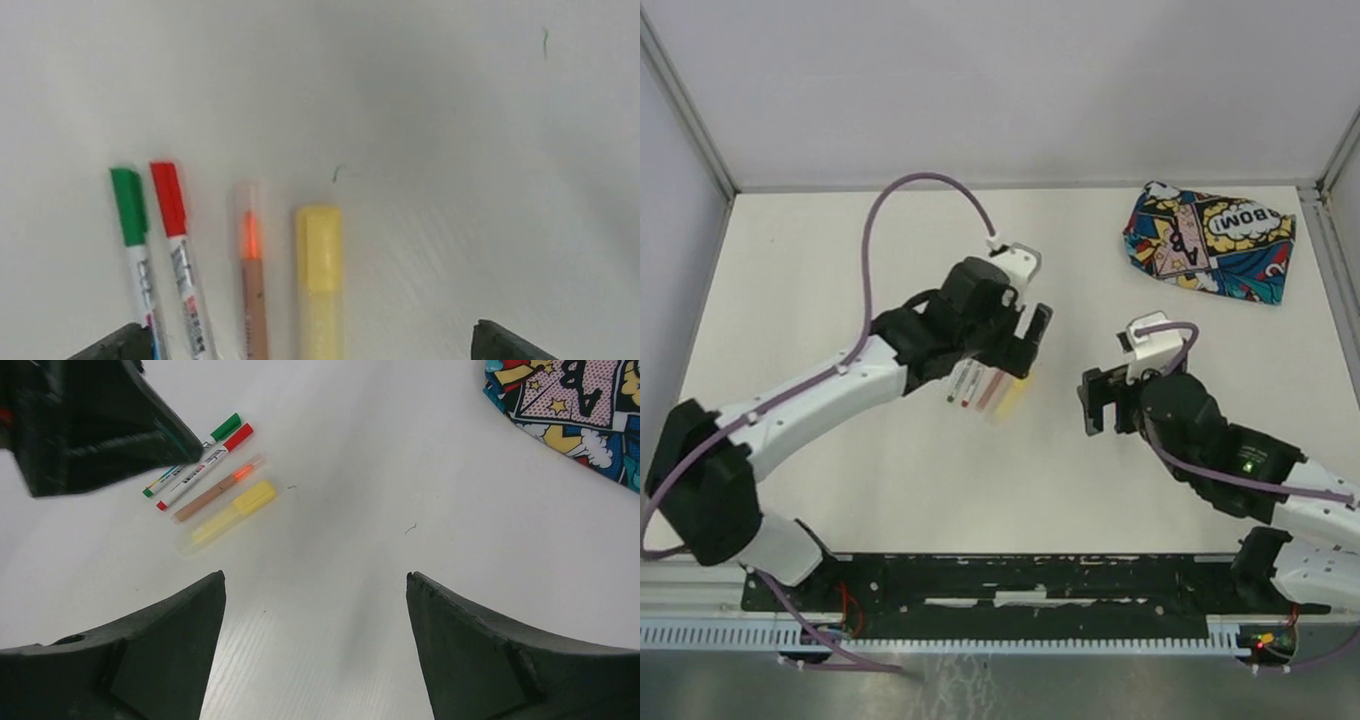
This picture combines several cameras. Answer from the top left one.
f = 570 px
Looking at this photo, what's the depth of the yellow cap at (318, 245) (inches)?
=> approximately 11.7 inches
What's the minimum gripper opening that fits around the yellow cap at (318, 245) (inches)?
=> approximately 0.9 inches
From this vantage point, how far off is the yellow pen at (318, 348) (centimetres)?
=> approximately 30.4 centimetres
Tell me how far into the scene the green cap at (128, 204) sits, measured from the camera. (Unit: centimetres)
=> approximately 29.1 centimetres
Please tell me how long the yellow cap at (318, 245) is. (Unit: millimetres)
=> approximately 45 millimetres
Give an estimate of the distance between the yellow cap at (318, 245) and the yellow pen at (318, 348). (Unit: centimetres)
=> approximately 5.5 centimetres
